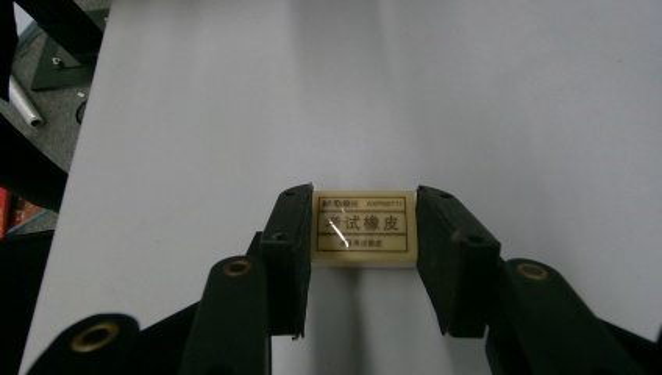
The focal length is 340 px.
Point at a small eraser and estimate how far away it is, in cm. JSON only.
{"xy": [364, 221], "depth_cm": 8.8}
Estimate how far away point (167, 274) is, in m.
0.120
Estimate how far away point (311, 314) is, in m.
0.111
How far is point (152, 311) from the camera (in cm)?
11.6
